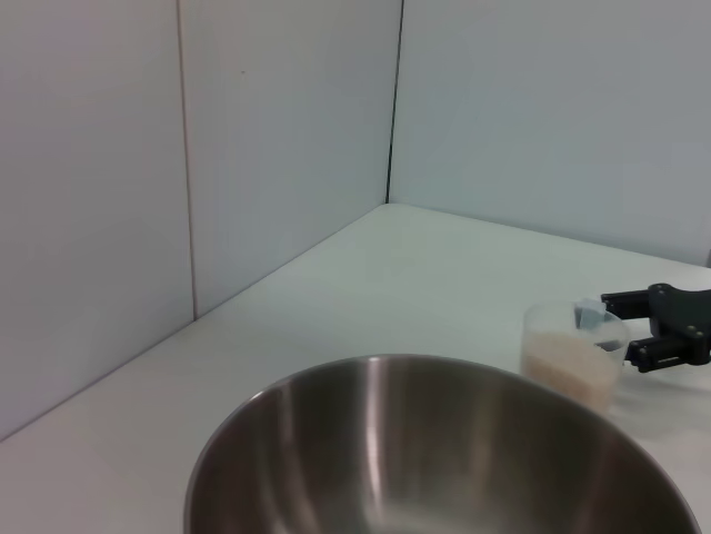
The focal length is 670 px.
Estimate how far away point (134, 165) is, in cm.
49.8
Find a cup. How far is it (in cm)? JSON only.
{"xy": [572, 356], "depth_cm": 46.7}
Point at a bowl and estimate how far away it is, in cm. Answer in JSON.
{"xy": [444, 446], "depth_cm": 40.1}
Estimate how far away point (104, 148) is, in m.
0.470
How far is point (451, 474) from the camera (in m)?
0.400
